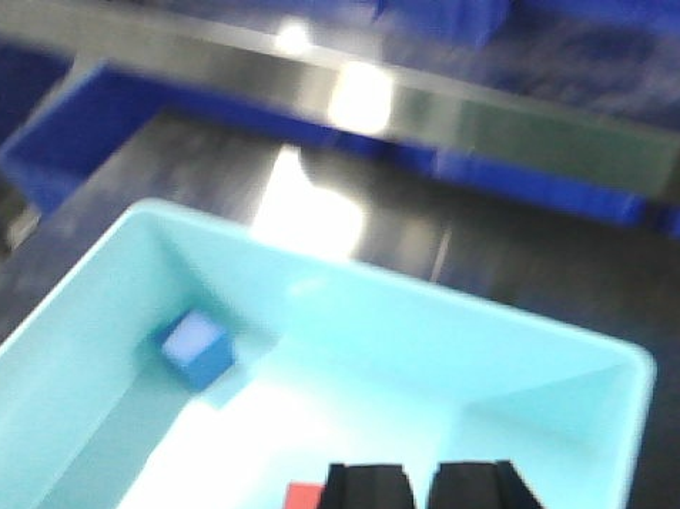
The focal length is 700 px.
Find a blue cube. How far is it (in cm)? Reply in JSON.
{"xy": [194, 348], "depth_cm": 45.8}
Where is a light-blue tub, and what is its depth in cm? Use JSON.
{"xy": [589, 357], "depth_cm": 38.3}
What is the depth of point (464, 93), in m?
0.53
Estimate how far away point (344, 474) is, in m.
0.12
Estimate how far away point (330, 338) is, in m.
0.46
